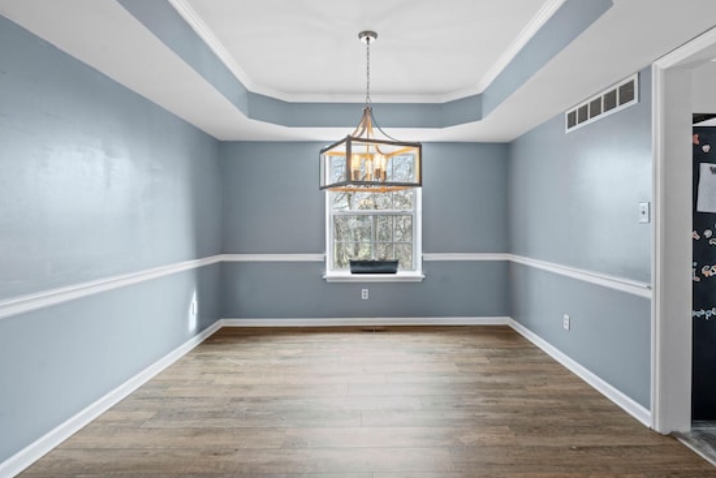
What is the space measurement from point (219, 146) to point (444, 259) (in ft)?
9.65

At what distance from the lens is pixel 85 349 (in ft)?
9.02

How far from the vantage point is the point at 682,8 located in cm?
189

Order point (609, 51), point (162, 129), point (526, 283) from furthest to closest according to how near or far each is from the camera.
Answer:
point (526, 283), point (162, 129), point (609, 51)

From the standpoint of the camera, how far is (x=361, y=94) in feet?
14.3

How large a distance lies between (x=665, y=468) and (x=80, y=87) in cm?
388

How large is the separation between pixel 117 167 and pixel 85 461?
182 cm

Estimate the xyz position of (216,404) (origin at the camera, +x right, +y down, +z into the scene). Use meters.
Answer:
(-0.96, 1.12, 3.04)

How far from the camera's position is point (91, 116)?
9.15 ft

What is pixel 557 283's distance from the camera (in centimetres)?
389

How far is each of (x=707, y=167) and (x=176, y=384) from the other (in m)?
3.92

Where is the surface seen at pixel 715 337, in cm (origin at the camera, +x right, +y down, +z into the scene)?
(220, 61, 264)

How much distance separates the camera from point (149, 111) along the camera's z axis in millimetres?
3463

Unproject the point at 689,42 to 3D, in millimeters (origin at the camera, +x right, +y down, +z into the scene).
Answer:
(1757, -1043, 2230)

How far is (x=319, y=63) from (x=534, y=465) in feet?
10.3

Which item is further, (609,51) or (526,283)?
(526,283)

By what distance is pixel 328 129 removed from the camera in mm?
4577

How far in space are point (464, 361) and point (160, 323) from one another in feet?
8.53

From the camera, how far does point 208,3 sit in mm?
2568

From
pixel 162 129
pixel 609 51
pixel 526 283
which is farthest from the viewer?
pixel 526 283

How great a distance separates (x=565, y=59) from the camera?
2.56 m

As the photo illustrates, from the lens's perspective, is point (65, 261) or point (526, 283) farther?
point (526, 283)

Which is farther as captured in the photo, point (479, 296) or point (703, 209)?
point (479, 296)
